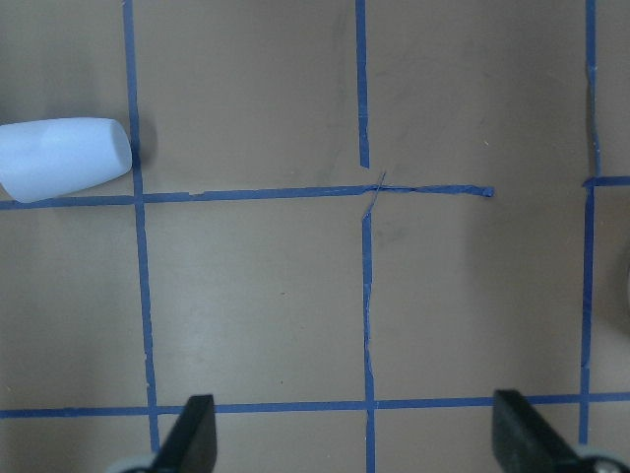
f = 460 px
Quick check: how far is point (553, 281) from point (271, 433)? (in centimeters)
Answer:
35.1 cm
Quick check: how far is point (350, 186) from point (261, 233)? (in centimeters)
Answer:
10.7 cm
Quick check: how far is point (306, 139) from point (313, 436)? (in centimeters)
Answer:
32.6 cm
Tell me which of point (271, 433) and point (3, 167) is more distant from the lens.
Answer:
point (271, 433)
